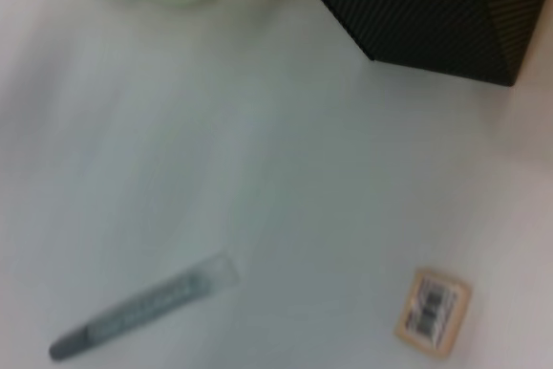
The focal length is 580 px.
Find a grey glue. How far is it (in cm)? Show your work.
Position in the image: (138, 306)
Opposite edges: (135, 294), (148, 323)
Span in pixels = sqrt((148 - 135)^2 + (323 - 294)^2) = 32 px
True span ≈ 1.9 cm
Depth = focal length * true span / span in pixels = 580 * 1.9 / 32 = 34.4 cm
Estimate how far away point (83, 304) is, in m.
0.355
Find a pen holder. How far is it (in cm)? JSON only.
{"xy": [418, 10], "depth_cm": 21.8}
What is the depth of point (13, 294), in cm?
38.5
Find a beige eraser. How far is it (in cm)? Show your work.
Position in the image: (432, 313)
Opposite edges: (420, 350), (446, 276)
Span in pixels = sqrt((446 - 420)^2 + (350 - 276)^2) = 78 px
True span ≈ 3.3 cm
Depth = focal length * true span / span in pixels = 580 * 3.3 / 78 = 24.5 cm
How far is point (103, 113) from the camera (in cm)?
37.9
